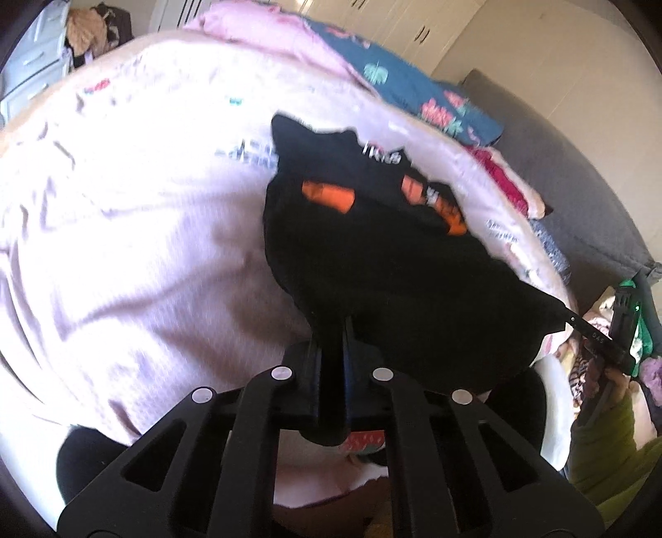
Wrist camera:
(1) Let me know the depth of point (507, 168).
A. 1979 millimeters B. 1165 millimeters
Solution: B.
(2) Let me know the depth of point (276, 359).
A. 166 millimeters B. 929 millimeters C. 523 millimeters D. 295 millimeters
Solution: A.
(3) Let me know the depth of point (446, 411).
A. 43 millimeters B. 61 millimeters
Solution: B.
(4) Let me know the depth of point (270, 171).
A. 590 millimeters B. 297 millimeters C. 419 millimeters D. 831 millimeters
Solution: B.
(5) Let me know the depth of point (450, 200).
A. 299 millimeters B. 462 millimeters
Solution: B.
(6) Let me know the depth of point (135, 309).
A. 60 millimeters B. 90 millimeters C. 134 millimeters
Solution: C.
